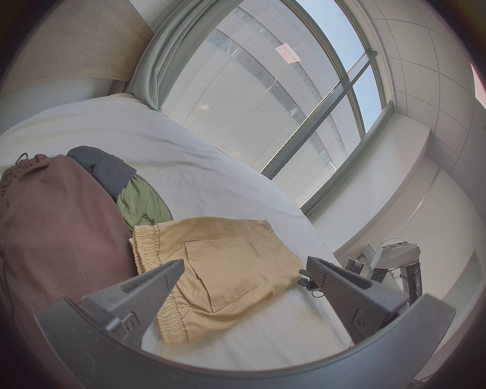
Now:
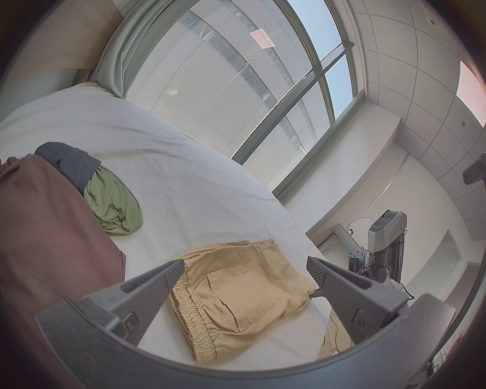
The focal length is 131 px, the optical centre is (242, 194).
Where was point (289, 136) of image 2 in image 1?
[318, 150]
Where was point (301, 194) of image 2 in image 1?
[331, 211]
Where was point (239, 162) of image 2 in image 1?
[268, 177]
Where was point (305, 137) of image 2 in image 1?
[334, 151]
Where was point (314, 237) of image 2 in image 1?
[342, 258]
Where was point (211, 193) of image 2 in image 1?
[241, 208]
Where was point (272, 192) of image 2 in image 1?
[301, 208]
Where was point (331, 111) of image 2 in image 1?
[362, 124]
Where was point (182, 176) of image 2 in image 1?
[214, 190]
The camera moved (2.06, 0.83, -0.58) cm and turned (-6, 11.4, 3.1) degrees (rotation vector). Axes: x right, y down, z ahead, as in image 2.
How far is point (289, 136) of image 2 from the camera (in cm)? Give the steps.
Same point in image 1: (318, 150)
Lens distortion: too large to triangulate
Depth by eye ≈ 166.1 cm
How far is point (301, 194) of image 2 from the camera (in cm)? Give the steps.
Same point in image 1: (331, 211)
Lens distortion: too large to triangulate
Depth by eye ≈ 207.7 cm
